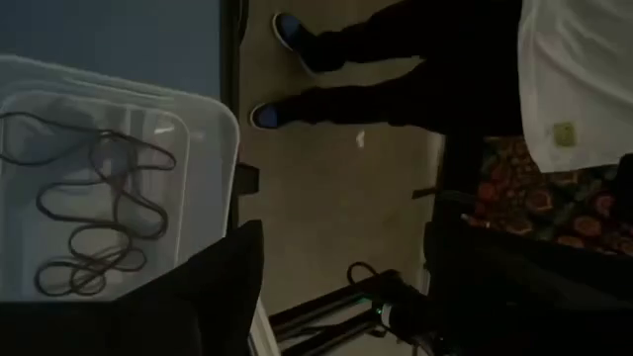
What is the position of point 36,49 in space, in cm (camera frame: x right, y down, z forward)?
(-18.9, -8.8, 21.3)

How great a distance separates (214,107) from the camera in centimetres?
29.4

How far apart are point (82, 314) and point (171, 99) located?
0.268 m

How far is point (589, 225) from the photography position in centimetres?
114.7

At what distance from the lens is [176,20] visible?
0.262m

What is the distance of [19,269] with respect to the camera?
0.740ft

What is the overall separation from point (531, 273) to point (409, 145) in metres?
1.467

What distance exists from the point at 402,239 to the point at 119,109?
1.479 m

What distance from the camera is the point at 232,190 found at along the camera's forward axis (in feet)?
1.049

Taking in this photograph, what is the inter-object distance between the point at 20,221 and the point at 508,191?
153.4cm

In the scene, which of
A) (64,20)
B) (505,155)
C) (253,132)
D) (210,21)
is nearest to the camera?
(64,20)

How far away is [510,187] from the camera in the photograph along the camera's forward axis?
4.440 ft

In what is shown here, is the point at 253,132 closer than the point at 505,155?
Yes

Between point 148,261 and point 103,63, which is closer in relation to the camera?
point 103,63

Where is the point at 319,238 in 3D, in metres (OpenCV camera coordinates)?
(0.006, 0.223, 1.233)

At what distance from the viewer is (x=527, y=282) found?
64 millimetres

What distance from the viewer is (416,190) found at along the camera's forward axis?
5.164ft
